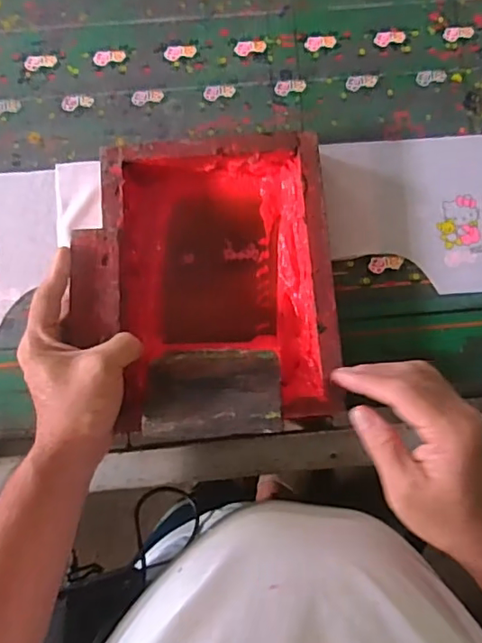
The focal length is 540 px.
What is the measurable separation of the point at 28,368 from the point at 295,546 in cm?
24.8

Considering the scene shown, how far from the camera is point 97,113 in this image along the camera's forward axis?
0.570 m

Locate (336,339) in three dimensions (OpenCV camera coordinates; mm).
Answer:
(87, 15, 484)

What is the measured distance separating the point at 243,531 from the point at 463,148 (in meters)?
0.424

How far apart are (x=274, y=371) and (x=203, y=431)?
0.083 m

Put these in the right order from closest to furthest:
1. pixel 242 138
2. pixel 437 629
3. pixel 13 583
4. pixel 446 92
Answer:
1. pixel 437 629
2. pixel 13 583
3. pixel 242 138
4. pixel 446 92

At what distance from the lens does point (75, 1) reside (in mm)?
595

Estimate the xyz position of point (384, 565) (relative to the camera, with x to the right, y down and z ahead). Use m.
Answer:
(0.100, 0.169, 0.380)

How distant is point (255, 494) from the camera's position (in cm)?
137.7

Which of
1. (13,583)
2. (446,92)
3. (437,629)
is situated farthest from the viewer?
(446,92)

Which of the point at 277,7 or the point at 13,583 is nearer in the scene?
the point at 13,583

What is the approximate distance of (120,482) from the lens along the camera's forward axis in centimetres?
51.8

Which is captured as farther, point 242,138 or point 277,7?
point 277,7

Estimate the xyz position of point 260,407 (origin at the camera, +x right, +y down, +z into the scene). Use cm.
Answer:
(1.7, 6.9, 44.3)

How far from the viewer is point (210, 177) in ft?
1.800

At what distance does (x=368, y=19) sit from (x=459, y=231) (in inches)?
10.23

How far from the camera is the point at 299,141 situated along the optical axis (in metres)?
0.509

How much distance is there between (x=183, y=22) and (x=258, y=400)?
0.422m

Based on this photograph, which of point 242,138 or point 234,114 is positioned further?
point 234,114

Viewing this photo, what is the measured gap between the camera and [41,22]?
1.936 feet

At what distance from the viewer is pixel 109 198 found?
20.10 inches

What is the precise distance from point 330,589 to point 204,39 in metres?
0.539

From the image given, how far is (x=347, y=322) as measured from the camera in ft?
1.753
